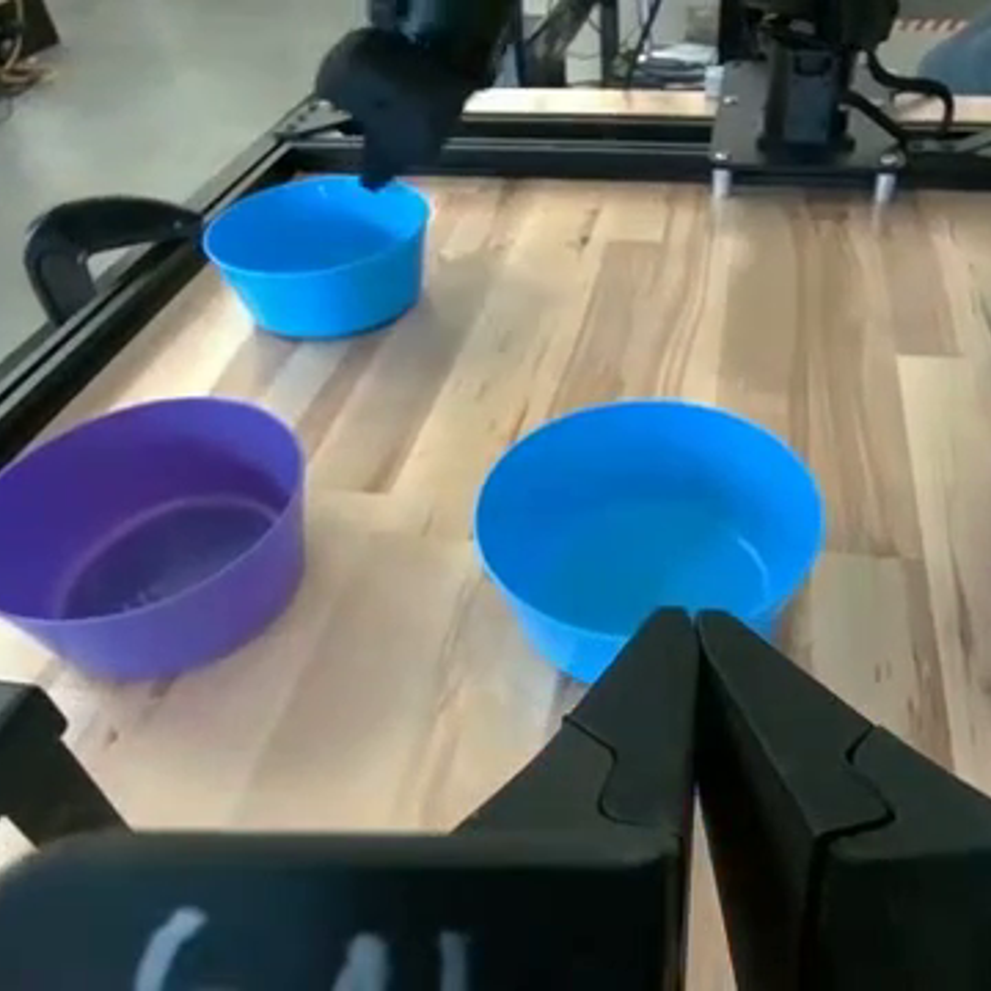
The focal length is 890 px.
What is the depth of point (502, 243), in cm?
56.6
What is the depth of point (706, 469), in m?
0.360
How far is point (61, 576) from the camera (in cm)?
34.9
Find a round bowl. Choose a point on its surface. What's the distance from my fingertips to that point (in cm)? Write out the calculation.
Where the fingertips would meet: pixel (706, 659), depth: about 11.0 cm
Round bowl: pixel (315, 246), depth: about 52.3 cm
Ahead = object depth - fingertip depth = 52.3 - 11.0 = 41.3 cm
Right of the fingertips: about -19.2 cm
Down from the fingertips: about -17.1 cm
Distance = sqrt(ahead^2 + right^2 + down^2) = sqrt(41.3^2 + (-19.2)^2 + (-17.1)^2) = 48.6 cm
